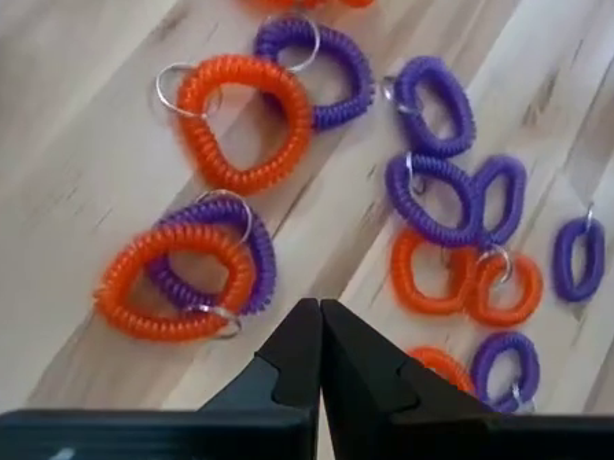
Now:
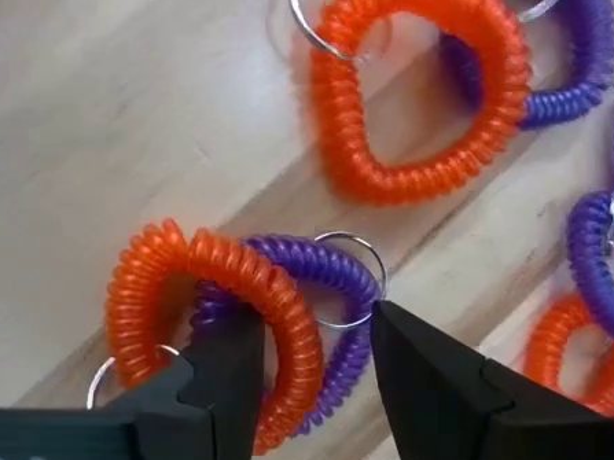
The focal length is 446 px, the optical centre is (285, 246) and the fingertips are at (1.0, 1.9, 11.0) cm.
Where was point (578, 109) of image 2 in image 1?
[359, 109]
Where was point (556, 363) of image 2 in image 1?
[409, 272]
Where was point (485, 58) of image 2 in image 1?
[280, 97]
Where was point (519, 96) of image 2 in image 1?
[308, 112]
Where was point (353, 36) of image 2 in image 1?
[198, 103]
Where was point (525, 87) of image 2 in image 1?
[308, 107]
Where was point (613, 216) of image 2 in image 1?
[409, 168]
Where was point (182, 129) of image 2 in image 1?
[116, 177]
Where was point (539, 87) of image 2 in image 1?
[334, 101]
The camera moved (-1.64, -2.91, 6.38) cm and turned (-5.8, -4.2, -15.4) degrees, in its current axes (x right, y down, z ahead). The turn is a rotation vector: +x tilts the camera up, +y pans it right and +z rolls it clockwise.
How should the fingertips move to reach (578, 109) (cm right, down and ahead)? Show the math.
Match in image 1: (359, 109)
Lens distortion: small
Without the rotation = (359, 109) rotated by (5.8, 4.2, 15.4) degrees = (438, 86)
Disparity in x = 438 − 578 = -140 px
Pixels from centre = 438 − 285 = 153 px
Depth = (focal length × move right − pixels from centre × move ahead) ÷ disparity = (446 × (-1.64) − 153 × 6.38) ÷ (-140) = (-731.44 − 976.14) ÷ (-140) = -1707.58 ÷ (-140) = 12.2 cm
Right of the camera = (x − centre x) × depth ÷ focal length = (578 − 285) × 12.2 ÷ 446 = 8.0 cm
Down from the camera = (y − centre y) × depth ÷ focal length = (109 − 246) × 12.2 ÷ 446 = -3.7 cm
Offset = (right, down, depth) − fingertips = (8.0, -3.7, 12.2) − (1.0, 1.9, 11.0) = (7.0, -5.6, 1.2) cm
Would the fingertips close on that exact spot? no
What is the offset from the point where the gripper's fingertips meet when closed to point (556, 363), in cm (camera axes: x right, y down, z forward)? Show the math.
Match in image 1: (409, 272)
Lens distortion: small
Without the rotation = (409, 272) rotated by (5.8, 4.2, 15.4) degrees = (438, 264)
Disparity in x = 438 − 556 = -118 px
Pixels from centre = 438 − 285 = 153 px
Depth = (focal length × move right − pixels from centre × move ahead) ÷ disparity = (446 × (-1.64) − 153 × 6.38) ÷ (-118) = (-731.44 − 976.14) ÷ (-118) = -1707.58 ÷ (-118) = 14.5 cm
Right of the camera = (x − centre x) × depth ÷ focal length = (556 − 285) × 14.5 ÷ 446 = 8.8 cm
Down from the camera = (y − centre y) × depth ÷ focal length = (363 − 246) × 14.5 ÷ 446 = 3.8 cm
Offset = (right, down, depth) − fingertips = (8.8, 3.8, 14.5) − (1.0, 1.9, 11.0) = (7.8, 1.9, 3.5) cm
Would the fingertips close on that exact spot? no
